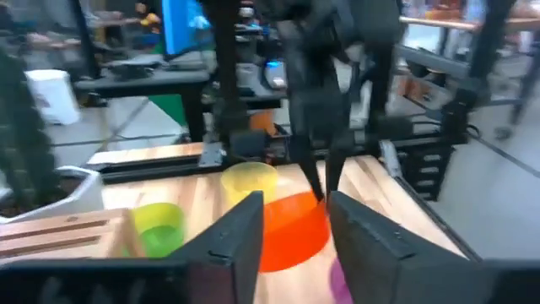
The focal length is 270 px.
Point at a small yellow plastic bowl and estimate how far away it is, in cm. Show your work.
Position in the image: (248, 177)
Edges: (222, 186), (277, 180)
Span in pixels = √((277 - 222)² + (186 - 180)²) = 55 px
Actual span ≈ 11.9 cm
Distance = focal length × actual span / span in pixels = 270 × 11.9 / 55 = 58.4 cm
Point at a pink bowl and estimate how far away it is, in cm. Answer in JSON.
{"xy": [338, 286], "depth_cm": 36.9}
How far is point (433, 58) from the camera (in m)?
2.559
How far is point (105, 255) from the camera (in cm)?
25.3
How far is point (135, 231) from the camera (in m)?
0.331
